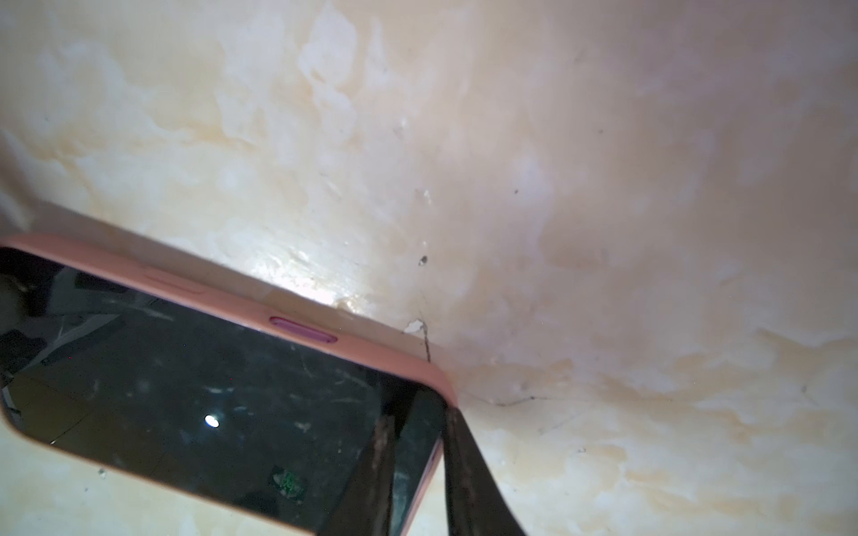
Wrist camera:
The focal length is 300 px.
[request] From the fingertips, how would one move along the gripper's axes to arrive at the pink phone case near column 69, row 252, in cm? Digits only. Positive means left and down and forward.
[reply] [9.6, -5.0, 1.5]
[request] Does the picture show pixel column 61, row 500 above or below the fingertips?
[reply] below
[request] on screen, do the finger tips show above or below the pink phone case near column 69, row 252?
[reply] below
